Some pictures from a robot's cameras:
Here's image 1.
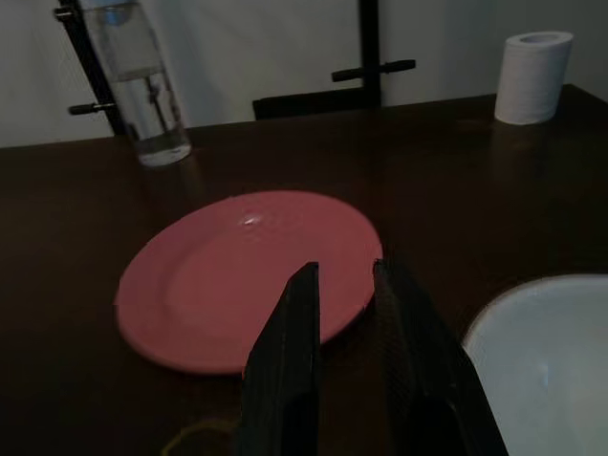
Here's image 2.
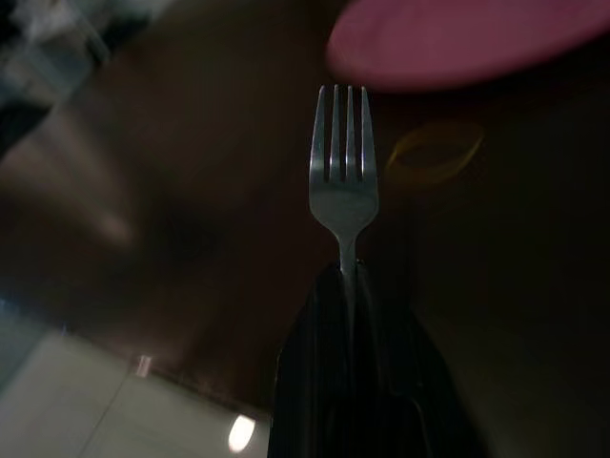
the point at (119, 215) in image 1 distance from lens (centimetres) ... 44
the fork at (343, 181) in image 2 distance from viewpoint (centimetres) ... 11
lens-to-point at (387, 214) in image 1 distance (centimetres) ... 36
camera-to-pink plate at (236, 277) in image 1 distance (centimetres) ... 31
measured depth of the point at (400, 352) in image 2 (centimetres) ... 7
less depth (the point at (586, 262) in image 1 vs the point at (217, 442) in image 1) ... point at (217, 442) in image 1
